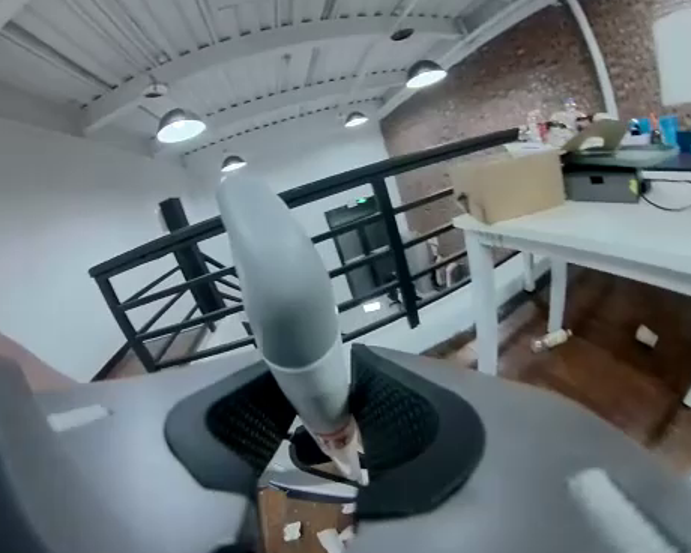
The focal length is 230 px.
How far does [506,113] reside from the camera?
2444 millimetres

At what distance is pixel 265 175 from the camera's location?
5.336m

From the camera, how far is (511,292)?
51.39 inches

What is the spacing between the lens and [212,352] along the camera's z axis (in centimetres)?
102.5

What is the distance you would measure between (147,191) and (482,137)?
468.0 centimetres

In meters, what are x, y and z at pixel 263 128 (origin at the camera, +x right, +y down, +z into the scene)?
(-2.147, -3.842, 4.917)

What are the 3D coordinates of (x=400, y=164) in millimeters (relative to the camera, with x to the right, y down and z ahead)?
(258, -501, 940)

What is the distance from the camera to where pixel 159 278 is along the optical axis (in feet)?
4.266

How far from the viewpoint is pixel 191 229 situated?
0.803 metres

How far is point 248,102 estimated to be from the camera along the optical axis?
10.741 feet

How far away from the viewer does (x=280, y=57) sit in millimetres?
2254

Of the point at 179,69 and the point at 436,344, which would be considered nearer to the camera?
the point at 436,344

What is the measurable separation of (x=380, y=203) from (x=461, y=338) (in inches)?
33.91

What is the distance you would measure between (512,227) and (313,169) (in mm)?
6021

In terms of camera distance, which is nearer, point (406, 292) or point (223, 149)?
point (406, 292)

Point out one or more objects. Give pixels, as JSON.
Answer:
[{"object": "grey handle", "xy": [284, 290]}]

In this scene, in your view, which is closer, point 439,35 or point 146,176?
point 439,35

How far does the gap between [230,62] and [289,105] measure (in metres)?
2.107
